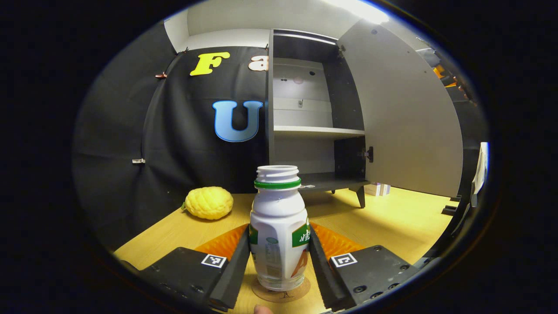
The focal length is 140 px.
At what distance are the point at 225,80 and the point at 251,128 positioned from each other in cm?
46.1

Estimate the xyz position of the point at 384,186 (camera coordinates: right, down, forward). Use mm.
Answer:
(537, 159, 540)

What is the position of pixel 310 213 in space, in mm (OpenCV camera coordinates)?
(121, 234, 479)

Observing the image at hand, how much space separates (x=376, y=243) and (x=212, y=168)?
2.839 feet

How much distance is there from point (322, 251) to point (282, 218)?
0.043 m

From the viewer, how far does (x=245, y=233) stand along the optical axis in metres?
0.109

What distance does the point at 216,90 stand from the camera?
756 mm

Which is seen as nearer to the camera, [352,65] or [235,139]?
[352,65]

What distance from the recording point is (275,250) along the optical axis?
9.0 cm

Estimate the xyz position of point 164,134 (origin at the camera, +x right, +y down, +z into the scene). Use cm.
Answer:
(-74.6, -18.3, 67.6)

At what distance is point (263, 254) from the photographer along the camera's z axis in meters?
0.093

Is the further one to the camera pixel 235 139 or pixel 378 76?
pixel 235 139

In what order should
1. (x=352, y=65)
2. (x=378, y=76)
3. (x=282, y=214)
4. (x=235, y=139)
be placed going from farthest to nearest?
1. (x=235, y=139)
2. (x=352, y=65)
3. (x=378, y=76)
4. (x=282, y=214)

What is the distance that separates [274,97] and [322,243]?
2.391 ft

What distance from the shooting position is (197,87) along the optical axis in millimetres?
720

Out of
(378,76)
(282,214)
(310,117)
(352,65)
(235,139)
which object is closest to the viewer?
(282,214)

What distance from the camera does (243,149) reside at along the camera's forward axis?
80.6cm

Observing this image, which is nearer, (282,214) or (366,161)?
(282,214)

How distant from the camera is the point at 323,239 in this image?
96 mm

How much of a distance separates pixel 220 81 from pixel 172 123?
17.97 inches

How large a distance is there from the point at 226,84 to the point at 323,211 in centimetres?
100.0

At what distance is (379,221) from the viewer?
1.091 feet

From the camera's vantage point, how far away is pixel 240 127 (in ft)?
2.619
